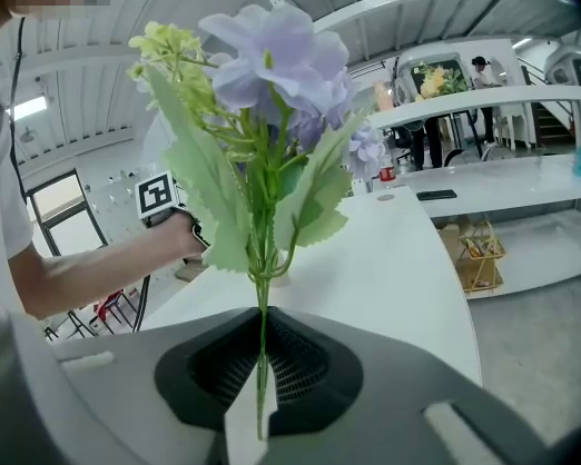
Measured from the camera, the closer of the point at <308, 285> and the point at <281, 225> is the point at <281, 225>.
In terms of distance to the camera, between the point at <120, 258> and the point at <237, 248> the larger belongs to the point at <120, 258>.
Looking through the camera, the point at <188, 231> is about 224mm away.
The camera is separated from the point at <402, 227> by 354mm.
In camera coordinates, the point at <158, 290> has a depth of 2176mm.
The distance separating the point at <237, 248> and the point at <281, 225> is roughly 30mm.
